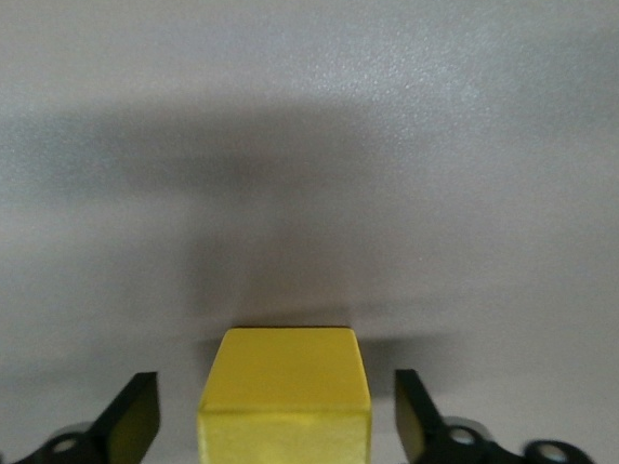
Give me the range from the camera to the block seen at column 284, row 410.
Answer:
4.6 in
Give me the range from the camera to the spot at column 163, row 389.
Answer:
6.5 in
How far would I have to move to get from the block seen at column 284, row 410 to the spot at column 334, row 4 in a straight line?
Answer:
4.9 in
Which object has the greater depth, the spot at column 89, row 264 or the spot at column 334, row 4?
Answer:
The spot at column 89, row 264
Tell me the distance from the viewpoint to the spot at column 578, row 5.
Answer:
5.2 in
Camera-to-spot at column 472, row 50 range?
Answer:
5.3 in
